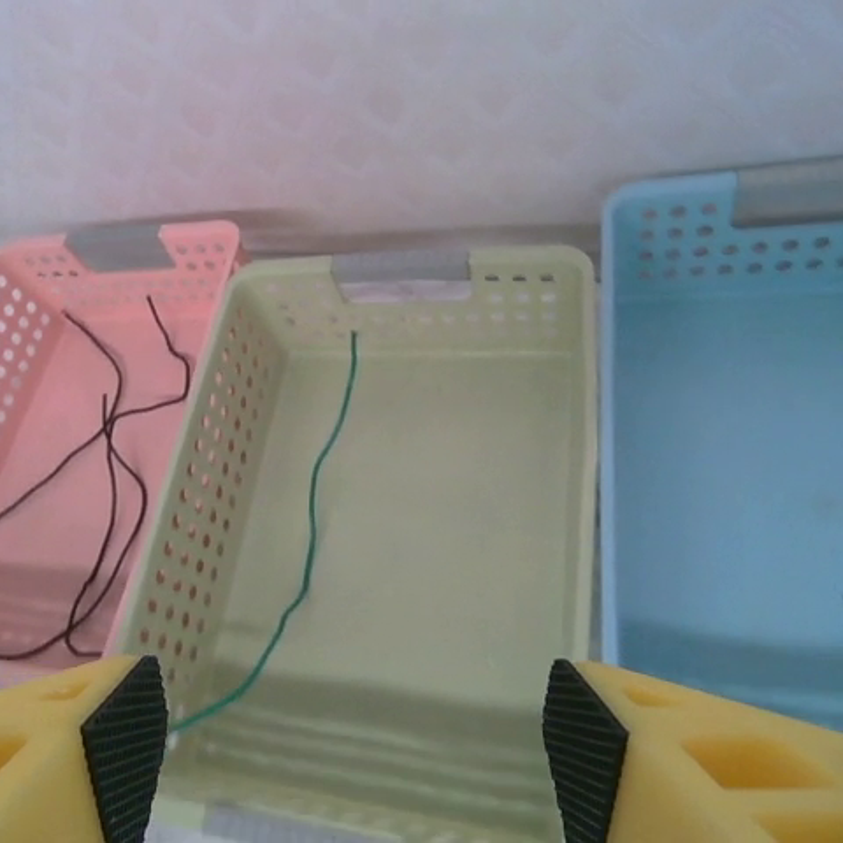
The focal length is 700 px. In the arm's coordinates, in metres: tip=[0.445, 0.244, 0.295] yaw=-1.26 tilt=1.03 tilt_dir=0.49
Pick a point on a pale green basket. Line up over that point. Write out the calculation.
Pale green basket: at (389, 720)
Going straight down, the gripper lands at: (523, 803)
Gap right in the image ≈ -0.063 m
Gap up in the image ≈ 0.038 m
Image right, in the arm's axes = (cos(yaw), sin(yaw)) = (cos(-1.26), sin(-1.26)) = (0.306, -0.952)
Image up, in the arm's axes = (-sin(yaw), cos(yaw)) = (0.952, 0.306)
Move = gap right * image right + gap up * image up = -0.063 * (0.306, -0.952) + 0.038 * (0.952, 0.306) = (0.017, 0.072) m
Goal = tip + move = (0.445, 0.244) + (0.017, 0.072) = (0.462, 0.316) m
Length of the move = sqrt(0.017^2 + 0.072^2) = 0.074 m
Already lined up (within 0.02 m)? 0.074 >= 0.02, so no
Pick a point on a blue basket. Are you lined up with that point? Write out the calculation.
Blue basket: at (759, 350)
Going straight down, the gripper lands at: (523, 803)
Gap right in the image ≈ 0.158 m
Gap up in the image ≈ 0.221 m
Image right, in the arm's axes = (cos(yaw), sin(yaw)) = (cos(-1.26), sin(-1.26)) = (0.306, -0.952)
Image up, in the arm's axes = (-sin(yaw), cos(yaw)) = (0.952, 0.306)
Move = gap right * image right + gap up * image up = 0.158 * (0.306, -0.952) + 0.221 * (0.952, 0.306) = (0.259, -0.083) m
Goal = tip + move = (0.445, 0.244) + (0.259, -0.083) = (0.704, 0.161) m
Length of the move = sqrt(0.259^2 + (-0.083)^2) = 0.272 m
Lined up (within 0.02 m)? 0.272 >= 0.02, so no
